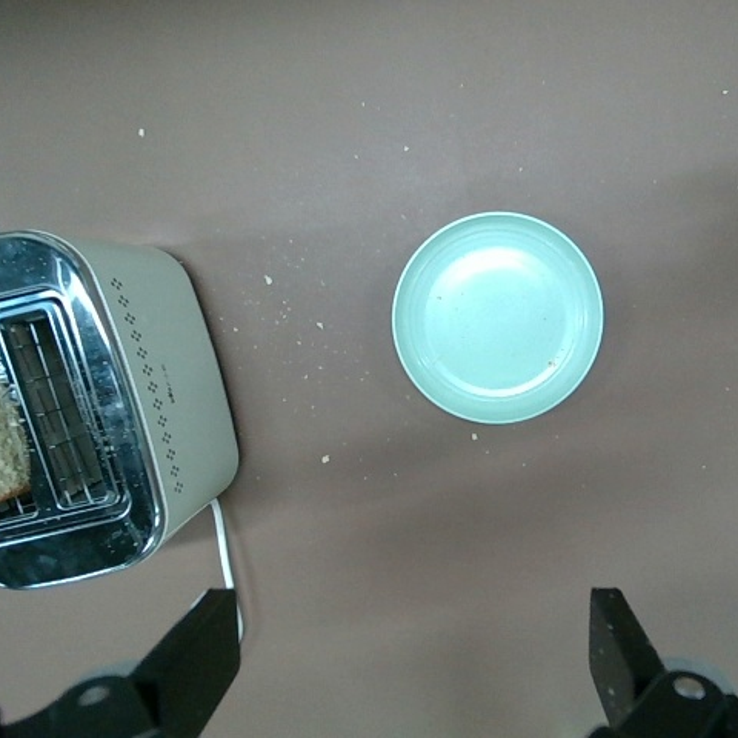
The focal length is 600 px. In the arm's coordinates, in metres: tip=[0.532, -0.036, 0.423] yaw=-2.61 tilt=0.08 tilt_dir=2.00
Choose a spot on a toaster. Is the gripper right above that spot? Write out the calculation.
Toaster: pixel (88, 329)
Where the gripper would land: (446, 365)
Offset right in the picture ≈ -0.238 m
Offset up in the picture ≈ 0.057 m
Picture right, in the arm's axes = (cos(yaw), sin(yaw)) = (cos(-2.61), sin(-2.61)) = (-0.862, -0.507)
Picture up, in the arm's axes = (-sin(yaw), cos(yaw)) = (0.507, -0.862)
Move = offset right × picture right + offset up × picture up = -0.238 × (-0.862, -0.507) + 0.057 × (0.507, -0.862) = (0.234, 0.072) m
Target = tip + move = (0.532, -0.036) + (0.234, 0.072) = (0.766, 0.036) m
Distance to move = √(0.234² + 0.072²) = 0.245 m
Lined up (within 0.02 m)? 0.245 ≥ 0.02, so no
